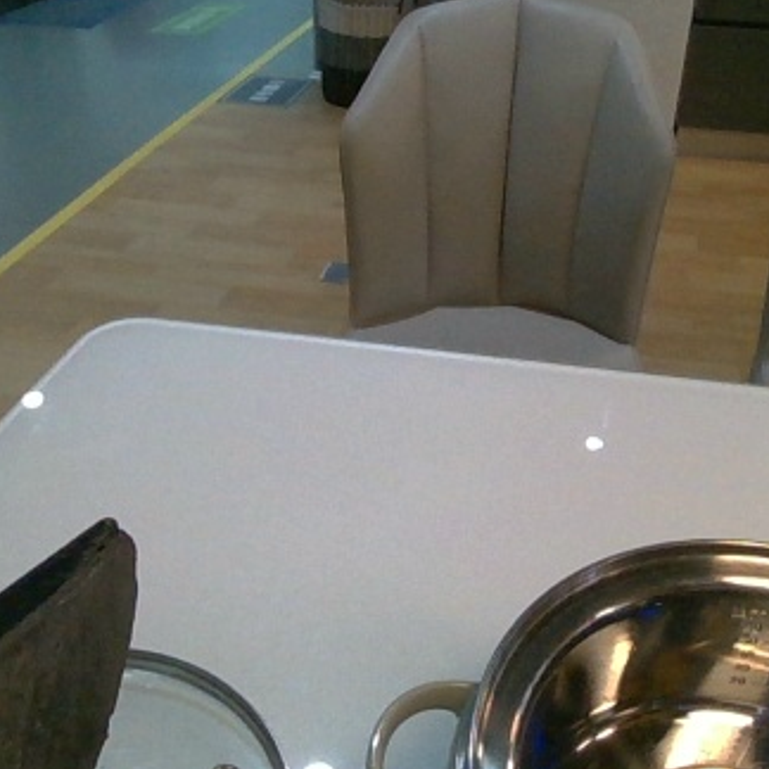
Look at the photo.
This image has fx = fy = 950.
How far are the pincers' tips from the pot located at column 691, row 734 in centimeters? ~36.1 centimeters
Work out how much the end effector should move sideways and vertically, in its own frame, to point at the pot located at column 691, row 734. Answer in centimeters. right 10.4 centimeters, down 28.1 centimeters
